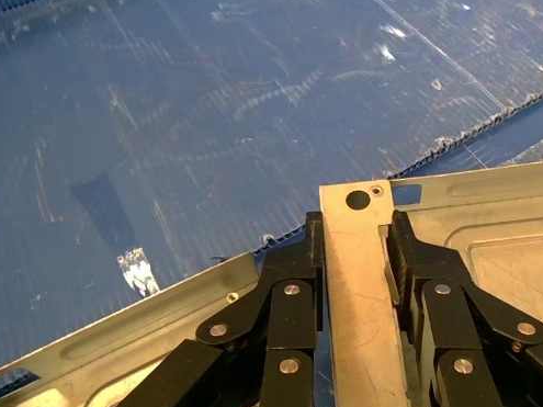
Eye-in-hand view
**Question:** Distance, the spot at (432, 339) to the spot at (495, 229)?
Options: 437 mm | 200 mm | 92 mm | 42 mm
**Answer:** 92 mm

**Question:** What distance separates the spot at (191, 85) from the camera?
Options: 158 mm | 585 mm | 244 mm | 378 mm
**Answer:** 244 mm

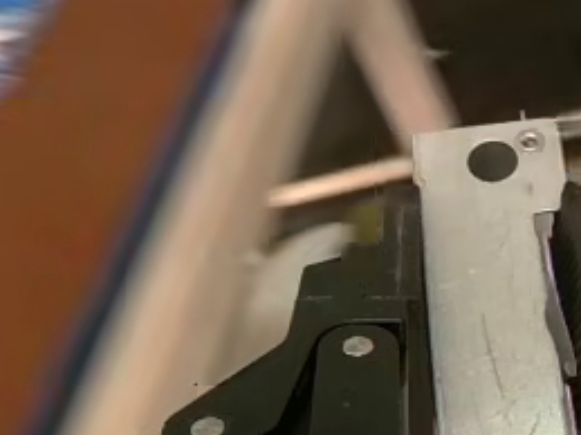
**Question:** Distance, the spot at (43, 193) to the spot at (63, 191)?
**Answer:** 10 mm

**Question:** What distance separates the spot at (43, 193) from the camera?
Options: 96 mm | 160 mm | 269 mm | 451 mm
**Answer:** 269 mm

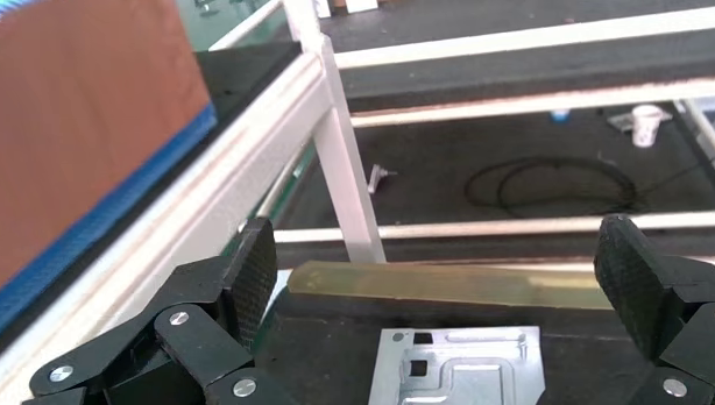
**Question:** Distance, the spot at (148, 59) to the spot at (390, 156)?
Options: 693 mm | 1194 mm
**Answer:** 1194 mm

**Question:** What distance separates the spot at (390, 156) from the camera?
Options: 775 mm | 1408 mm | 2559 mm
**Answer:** 1408 mm

